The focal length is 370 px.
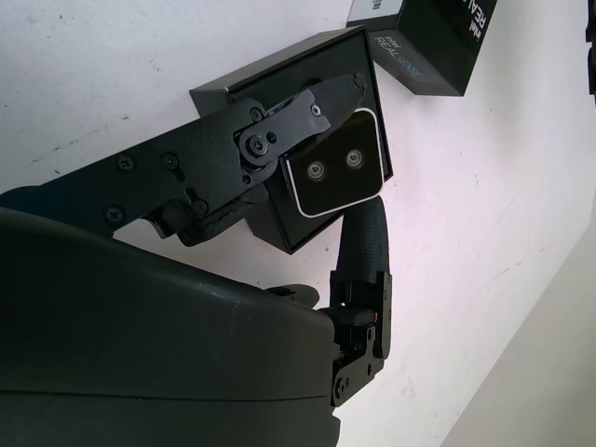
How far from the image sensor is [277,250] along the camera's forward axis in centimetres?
22.7

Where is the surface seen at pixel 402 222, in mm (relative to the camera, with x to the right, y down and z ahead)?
(81, -2, 306)

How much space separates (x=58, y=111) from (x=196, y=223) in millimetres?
99

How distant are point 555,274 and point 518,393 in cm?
27.1

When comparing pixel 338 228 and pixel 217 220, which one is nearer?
pixel 217 220

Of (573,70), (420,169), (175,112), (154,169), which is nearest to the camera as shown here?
(154,169)

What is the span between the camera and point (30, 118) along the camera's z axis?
0.135m

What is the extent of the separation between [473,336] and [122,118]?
0.492m

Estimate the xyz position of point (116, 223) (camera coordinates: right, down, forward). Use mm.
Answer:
(-37, 0, 70)

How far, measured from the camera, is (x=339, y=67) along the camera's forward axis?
0.570 feet

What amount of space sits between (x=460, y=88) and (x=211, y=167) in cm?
21.5

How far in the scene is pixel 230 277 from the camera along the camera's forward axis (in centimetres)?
21.1

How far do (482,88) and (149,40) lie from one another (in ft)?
0.966

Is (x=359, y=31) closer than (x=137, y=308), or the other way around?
(x=137, y=308)

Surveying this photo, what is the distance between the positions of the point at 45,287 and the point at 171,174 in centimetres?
3.6

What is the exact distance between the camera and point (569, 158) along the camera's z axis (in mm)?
542

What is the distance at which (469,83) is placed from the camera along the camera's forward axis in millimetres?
316

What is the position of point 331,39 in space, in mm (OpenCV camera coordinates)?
(12, -85, 168)

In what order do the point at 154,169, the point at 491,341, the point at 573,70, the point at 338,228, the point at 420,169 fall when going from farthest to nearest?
the point at 491,341 > the point at 573,70 > the point at 420,169 > the point at 338,228 > the point at 154,169

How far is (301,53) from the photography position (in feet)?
0.526

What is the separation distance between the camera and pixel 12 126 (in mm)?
132

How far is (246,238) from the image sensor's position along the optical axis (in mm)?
210

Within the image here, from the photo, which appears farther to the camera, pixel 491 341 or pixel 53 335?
pixel 491 341
